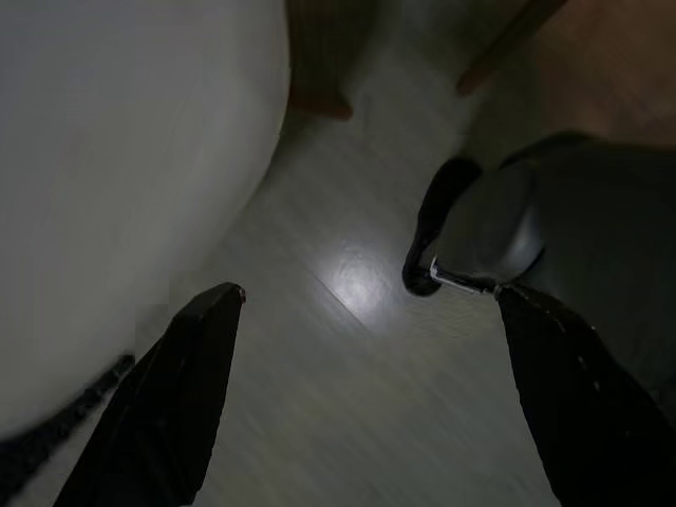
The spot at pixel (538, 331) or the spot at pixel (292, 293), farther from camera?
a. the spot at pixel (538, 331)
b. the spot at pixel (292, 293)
b
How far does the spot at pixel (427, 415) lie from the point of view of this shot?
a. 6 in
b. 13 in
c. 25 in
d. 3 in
c
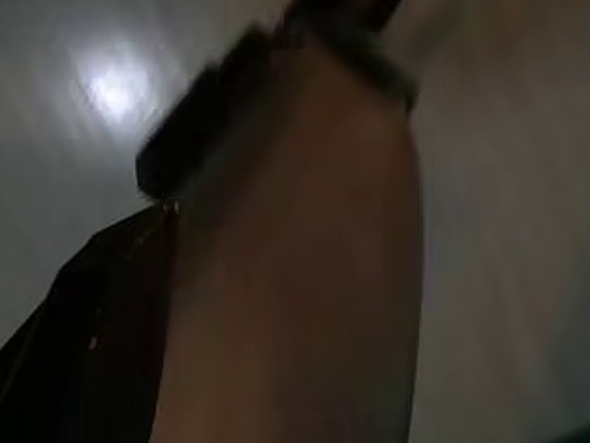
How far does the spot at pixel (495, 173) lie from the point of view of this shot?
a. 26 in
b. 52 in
a
